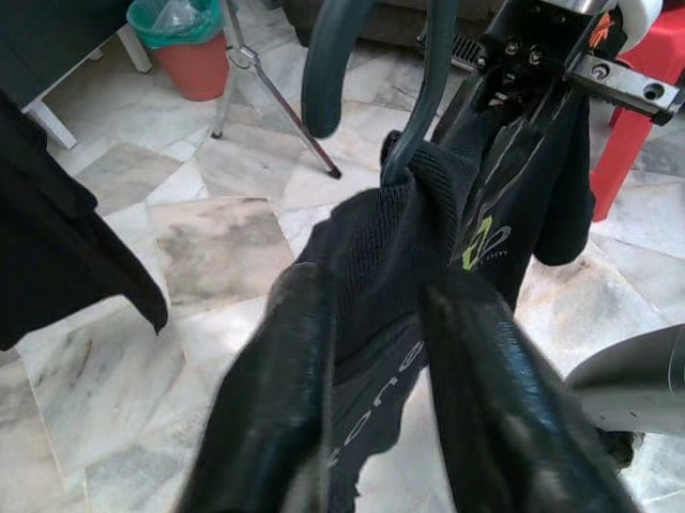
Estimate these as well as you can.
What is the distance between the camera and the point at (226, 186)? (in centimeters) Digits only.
114.9
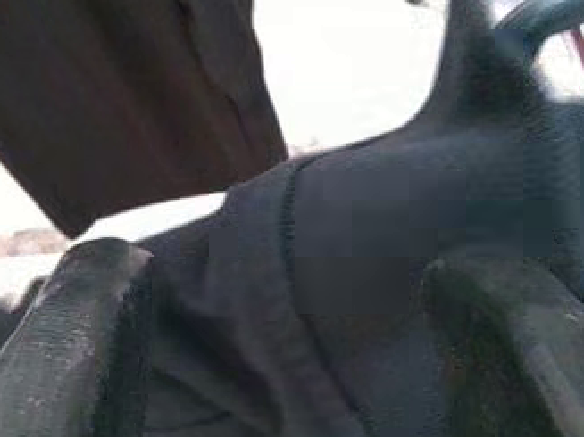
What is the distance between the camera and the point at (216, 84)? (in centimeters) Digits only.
63.8
